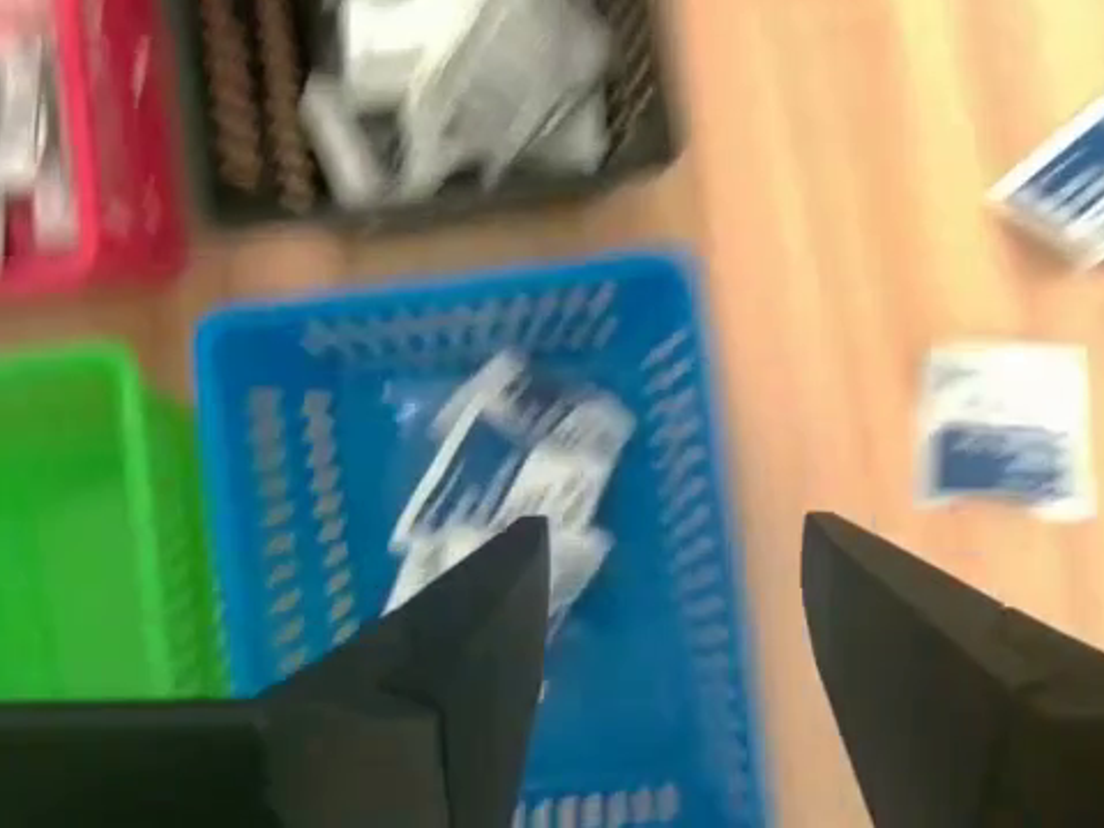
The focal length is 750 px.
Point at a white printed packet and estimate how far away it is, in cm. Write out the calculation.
Position in the image: (1003, 411)
Edge pixels: (921, 427), (1089, 434)
Span in the image = sqrt((1089 - 921)^2 + (434 - 427)^2) = 168 px
True span ≈ 5.2 cm
Depth = focal length * true span / span in the image = 750 * 5.2 / 168 = 23.2 cm
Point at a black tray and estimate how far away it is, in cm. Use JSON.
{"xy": [245, 204], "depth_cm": 18.0}
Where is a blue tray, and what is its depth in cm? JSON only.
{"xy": [646, 743], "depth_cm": 21.6}
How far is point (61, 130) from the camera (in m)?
0.204
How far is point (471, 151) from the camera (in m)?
0.198
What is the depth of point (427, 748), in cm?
5.8
